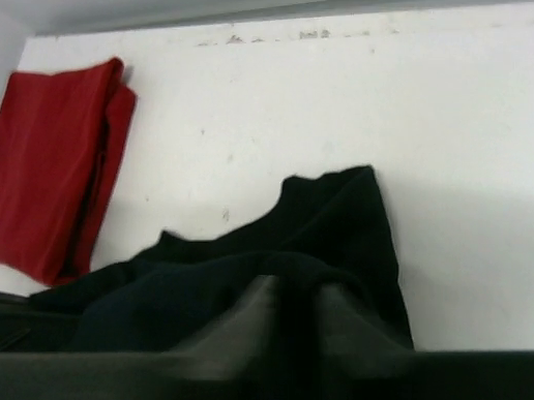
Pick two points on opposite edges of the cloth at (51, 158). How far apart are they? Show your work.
Actual span ≈ 20.8 cm
Edge pixels: (19, 269), (77, 70)
Span in the image = √((77 − 19)² + (269 − 70)²) = 207 px
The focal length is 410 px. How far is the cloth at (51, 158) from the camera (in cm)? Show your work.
Distance = focal length × actual span ÷ span in the image = 410 × 20.8 ÷ 207 = 41.2 cm
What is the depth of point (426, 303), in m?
0.215
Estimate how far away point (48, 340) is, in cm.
22.4
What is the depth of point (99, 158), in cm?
38.0
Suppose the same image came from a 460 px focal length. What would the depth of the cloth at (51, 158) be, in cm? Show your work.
Distance = focal length × actual span ÷ span in the image = 460 × 20.8 ÷ 207 = 46.2 cm
